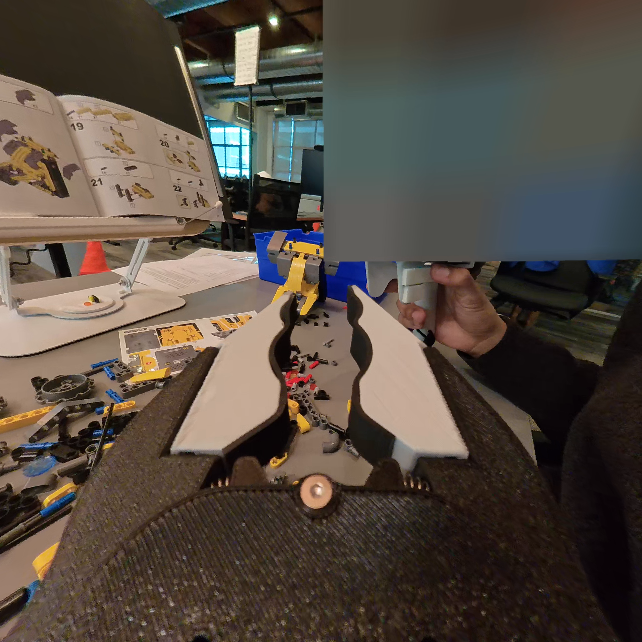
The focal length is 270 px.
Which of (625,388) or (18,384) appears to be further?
(18,384)

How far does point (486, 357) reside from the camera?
12.45 inches

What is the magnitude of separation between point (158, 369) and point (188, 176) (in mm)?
285

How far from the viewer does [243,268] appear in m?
0.70

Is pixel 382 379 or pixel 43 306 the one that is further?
pixel 43 306

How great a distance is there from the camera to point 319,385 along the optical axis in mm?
308

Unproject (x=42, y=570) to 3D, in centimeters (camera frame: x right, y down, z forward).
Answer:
(-14.0, 12.6, 13.6)

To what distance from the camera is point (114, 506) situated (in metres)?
0.05

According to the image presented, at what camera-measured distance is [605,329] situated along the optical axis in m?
2.77

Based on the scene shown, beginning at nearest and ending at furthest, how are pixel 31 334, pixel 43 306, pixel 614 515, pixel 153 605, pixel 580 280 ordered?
pixel 153 605 < pixel 614 515 < pixel 31 334 < pixel 43 306 < pixel 580 280

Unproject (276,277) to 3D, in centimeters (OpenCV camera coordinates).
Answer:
(-10.0, -10.0, 61.1)

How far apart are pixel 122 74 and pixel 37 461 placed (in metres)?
0.43

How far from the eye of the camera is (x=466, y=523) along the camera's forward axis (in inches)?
1.88

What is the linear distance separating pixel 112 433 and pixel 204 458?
0.21 meters

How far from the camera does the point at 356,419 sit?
0.243 feet

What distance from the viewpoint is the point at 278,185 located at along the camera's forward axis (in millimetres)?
2080

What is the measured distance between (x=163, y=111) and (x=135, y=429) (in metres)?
0.47

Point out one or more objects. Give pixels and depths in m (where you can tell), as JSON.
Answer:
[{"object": "grey table", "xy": [215, 305], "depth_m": 0.473}, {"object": "blue bin", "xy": [344, 281]}, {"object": "sticker sheet", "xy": [180, 340], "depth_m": 0.357}, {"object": "open instruction booklet", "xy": [104, 159], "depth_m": 0.308}, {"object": "white book stand", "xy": [87, 305], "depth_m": 0.388}]
